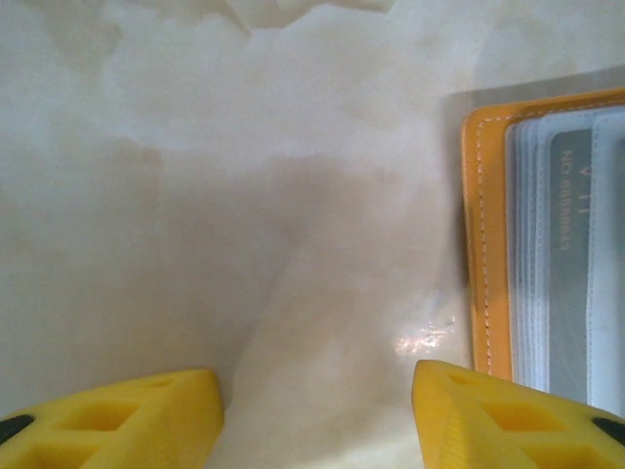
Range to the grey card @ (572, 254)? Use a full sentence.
The estimated depth of the grey card @ (572, 254) from the camera is 9.9 centimeters.
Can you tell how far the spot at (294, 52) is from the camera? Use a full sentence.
From the lens, the spot at (294, 52) is about 8.8 centimeters away.
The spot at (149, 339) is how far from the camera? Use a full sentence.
The range from the camera to the spot at (149, 339) is 8.6 centimeters.
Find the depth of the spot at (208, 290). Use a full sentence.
By my estimate, the spot at (208, 290) is 8.9 centimeters from the camera.
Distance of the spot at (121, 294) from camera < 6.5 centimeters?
no
